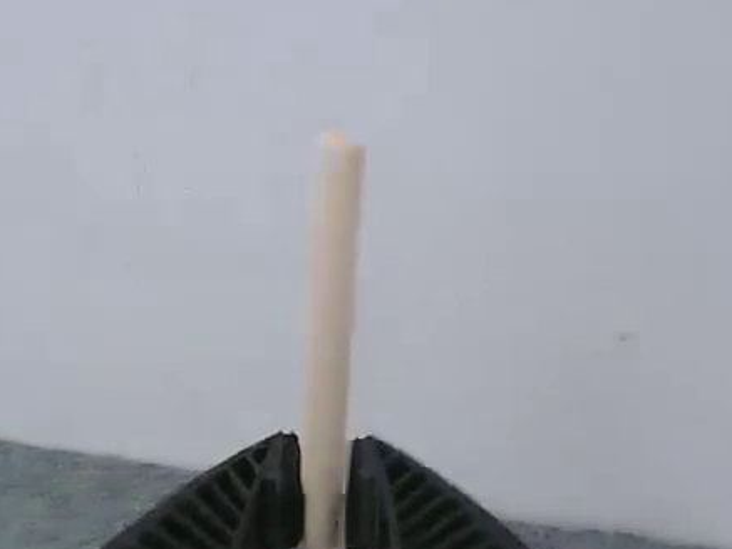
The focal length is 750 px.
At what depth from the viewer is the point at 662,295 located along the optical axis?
1.256 ft

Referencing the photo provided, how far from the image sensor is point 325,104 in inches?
14.00

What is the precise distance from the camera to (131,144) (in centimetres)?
38.2

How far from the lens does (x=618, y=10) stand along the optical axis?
31.9 centimetres

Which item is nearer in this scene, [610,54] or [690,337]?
[610,54]

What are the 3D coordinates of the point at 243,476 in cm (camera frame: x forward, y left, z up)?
(11.5, 1.9, -3.1)

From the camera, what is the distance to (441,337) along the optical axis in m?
0.413

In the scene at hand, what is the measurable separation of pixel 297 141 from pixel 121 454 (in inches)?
9.80

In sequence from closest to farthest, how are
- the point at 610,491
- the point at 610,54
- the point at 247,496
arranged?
the point at 247,496 < the point at 610,54 < the point at 610,491

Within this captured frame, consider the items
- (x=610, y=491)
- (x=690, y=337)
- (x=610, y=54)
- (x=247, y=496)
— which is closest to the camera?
(x=247, y=496)

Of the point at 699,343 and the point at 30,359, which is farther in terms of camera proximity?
the point at 30,359

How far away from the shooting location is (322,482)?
122 millimetres

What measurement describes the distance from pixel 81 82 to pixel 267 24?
9.8cm

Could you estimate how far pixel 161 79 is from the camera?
362 mm

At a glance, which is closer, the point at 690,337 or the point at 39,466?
the point at 690,337

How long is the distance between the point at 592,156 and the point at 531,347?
0.360ft

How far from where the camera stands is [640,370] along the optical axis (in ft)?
1.330

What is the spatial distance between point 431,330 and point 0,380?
10.80 inches

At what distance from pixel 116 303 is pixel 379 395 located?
0.528 feet

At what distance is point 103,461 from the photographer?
0.468 m

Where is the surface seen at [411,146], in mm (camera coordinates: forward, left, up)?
(360, -21, 61)

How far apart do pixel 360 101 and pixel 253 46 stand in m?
0.054

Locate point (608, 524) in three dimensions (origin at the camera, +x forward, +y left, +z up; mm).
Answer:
(454, -147, -152)
